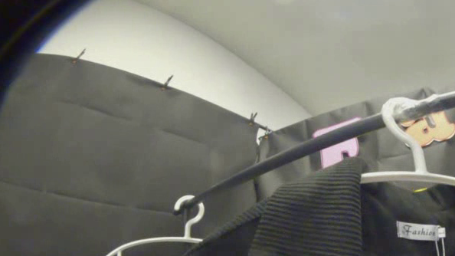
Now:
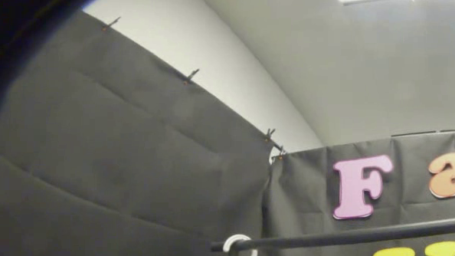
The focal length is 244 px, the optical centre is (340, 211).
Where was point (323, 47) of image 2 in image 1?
[293, 30]
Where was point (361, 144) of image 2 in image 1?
[336, 111]
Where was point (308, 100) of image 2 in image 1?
[293, 82]
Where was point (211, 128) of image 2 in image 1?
[195, 123]
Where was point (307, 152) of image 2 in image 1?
[289, 128]
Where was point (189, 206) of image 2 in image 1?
[183, 192]
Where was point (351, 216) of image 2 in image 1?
hidden
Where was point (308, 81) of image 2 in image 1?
[288, 64]
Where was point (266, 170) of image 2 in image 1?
[255, 150]
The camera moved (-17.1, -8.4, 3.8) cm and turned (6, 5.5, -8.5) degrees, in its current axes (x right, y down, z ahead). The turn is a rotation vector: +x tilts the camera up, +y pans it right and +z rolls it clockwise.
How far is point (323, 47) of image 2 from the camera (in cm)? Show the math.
Match in image 1: (293, 30)
Lens distortion: too large to triangulate
Depth ≈ 174.7 cm
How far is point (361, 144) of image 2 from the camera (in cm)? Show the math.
Match in image 1: (336, 111)
Lens distortion: too large to triangulate
Depth ≈ 125.2 cm
